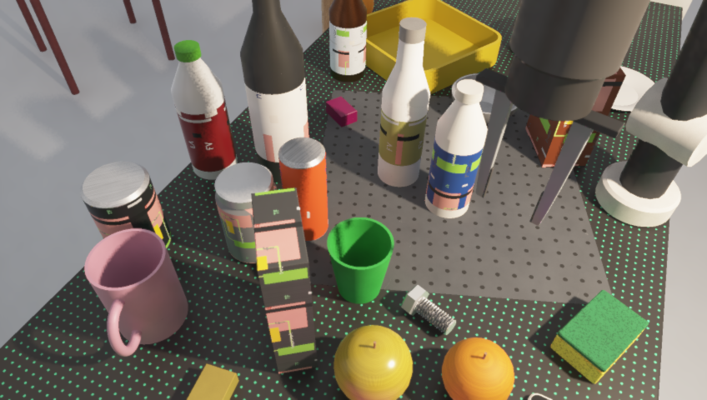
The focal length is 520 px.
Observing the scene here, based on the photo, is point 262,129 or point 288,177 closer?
point 288,177

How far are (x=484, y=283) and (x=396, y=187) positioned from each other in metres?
0.19

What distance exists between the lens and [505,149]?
794 millimetres

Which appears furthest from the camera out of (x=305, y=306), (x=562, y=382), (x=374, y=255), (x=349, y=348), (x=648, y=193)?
(x=648, y=193)

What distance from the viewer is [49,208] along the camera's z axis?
1519 millimetres

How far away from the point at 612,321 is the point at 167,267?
18.39 inches

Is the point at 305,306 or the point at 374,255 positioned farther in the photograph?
the point at 374,255

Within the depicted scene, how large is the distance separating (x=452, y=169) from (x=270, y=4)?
0.928 ft

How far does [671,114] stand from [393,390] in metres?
0.44

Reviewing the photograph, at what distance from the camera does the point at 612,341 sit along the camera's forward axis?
0.54 meters

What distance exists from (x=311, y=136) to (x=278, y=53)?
22.3 centimetres

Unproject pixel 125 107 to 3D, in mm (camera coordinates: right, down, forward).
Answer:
(-816, -333, 1862)

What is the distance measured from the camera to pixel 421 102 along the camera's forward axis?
0.64 metres

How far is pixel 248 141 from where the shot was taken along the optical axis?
31.53 inches

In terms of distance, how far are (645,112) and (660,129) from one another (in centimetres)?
2.6

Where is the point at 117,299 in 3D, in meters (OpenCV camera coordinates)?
(-0.227, 0.096, 0.499)

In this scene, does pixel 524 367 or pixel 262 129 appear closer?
pixel 524 367

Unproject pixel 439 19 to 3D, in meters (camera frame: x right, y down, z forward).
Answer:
(0.174, -0.364, 1.049)

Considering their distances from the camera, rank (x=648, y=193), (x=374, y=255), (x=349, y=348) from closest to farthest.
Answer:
(x=349, y=348) < (x=374, y=255) < (x=648, y=193)

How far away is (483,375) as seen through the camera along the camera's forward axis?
1.574 ft

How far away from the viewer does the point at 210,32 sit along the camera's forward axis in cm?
223.2

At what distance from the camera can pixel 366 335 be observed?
498 mm

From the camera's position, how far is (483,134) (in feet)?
1.99
